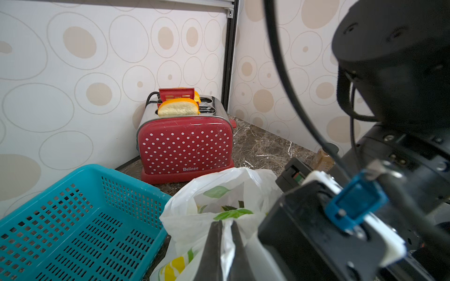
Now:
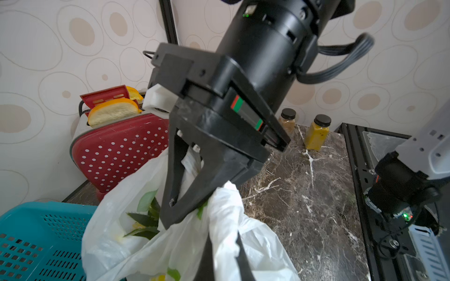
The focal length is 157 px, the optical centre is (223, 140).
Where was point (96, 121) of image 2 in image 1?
[163, 112]
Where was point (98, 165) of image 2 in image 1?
[154, 149]
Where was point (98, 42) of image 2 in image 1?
[173, 48]
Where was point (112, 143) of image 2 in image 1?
[172, 134]
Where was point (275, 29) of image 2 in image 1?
moved
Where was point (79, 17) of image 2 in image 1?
[167, 27]
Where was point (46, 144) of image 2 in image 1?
[114, 120]
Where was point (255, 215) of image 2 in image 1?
hidden
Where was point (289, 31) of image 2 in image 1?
moved
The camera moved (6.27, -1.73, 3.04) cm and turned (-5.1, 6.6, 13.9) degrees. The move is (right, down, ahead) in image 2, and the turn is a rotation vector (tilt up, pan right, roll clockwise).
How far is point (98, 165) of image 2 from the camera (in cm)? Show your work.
Match in image 1: (154, 149)
Lens distortion: small
With the camera's turn undone = (154, 149) rotated by (5.1, -6.6, -13.9) degrees = (135, 155)
Parallax in x = 135 - 98 = 37 px
Pixels from centre = 135 - 223 = -88 px
Depth = (focal length · move right - pixels from centre · move ahead) / parallax = (157 · 6.27 - (-88) · 3.04) / 37 = (984.39 - (-267.52)) / 37 = 1251.91 / 37 = 33.8 cm
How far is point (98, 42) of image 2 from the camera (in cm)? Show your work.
Match in image 1: (173, 48)
Lens distortion: small, but non-square pixels can throw off triangulation
Depth by eye ≈ 45.2 cm
